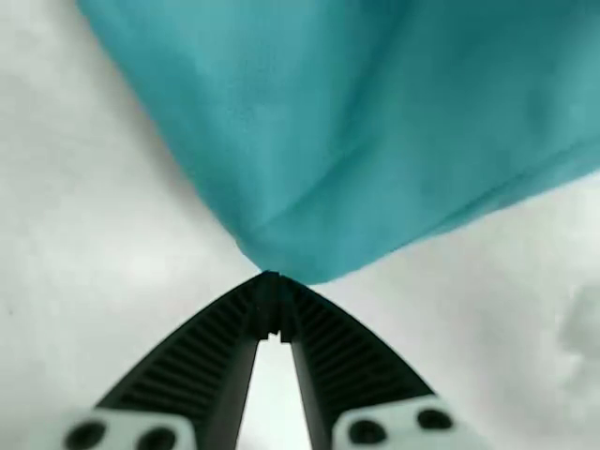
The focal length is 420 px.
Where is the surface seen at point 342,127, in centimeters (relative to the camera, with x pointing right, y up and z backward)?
(1.6, 3.6, -15.7)

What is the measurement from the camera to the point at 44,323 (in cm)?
18.4

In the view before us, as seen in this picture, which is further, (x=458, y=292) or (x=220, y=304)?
(x=458, y=292)

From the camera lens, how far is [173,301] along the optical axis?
0.181 metres

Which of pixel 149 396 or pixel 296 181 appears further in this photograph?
pixel 296 181

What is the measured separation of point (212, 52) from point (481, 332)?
15.8 centimetres

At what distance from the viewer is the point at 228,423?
0.090 metres

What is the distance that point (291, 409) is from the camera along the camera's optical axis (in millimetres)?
202

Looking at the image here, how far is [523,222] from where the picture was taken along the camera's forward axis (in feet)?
0.556

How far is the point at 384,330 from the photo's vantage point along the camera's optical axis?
0.186 metres

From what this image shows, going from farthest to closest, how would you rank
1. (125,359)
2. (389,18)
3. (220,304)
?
(125,359) > (389,18) > (220,304)

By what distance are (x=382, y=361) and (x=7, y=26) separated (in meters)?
0.163

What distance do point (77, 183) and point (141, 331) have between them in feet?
0.225

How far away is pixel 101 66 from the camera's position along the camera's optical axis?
0.150 m

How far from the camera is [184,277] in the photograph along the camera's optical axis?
177 millimetres

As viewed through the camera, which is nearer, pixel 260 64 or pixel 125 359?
pixel 260 64

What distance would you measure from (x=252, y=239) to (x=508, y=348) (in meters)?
0.123

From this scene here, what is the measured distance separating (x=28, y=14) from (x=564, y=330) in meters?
0.243

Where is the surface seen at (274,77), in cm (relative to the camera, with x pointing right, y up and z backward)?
(-0.9, 5.2, -15.0)

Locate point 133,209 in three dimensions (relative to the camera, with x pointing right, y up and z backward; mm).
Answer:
(-65, 6, -167)

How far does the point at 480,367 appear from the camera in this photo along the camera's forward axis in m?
0.192

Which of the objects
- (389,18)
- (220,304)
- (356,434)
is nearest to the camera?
(356,434)
